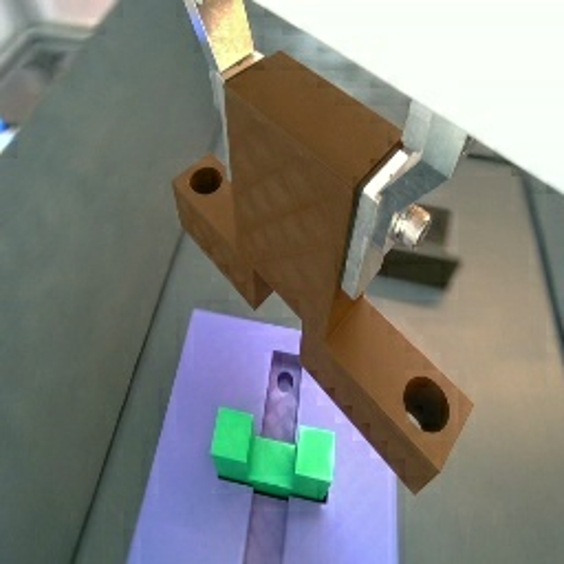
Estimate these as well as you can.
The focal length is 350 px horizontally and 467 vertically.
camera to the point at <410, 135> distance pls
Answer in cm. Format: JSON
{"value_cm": 9.8}
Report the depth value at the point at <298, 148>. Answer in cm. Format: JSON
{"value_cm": 12.0}
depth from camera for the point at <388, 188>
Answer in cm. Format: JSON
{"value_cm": 10.8}
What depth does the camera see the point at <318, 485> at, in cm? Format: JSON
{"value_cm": 28.5}
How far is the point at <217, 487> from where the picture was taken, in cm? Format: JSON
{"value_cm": 31.9}
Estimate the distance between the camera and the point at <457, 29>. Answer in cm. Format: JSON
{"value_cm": 6.1}
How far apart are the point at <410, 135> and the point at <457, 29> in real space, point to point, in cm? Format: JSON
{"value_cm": 3.8}
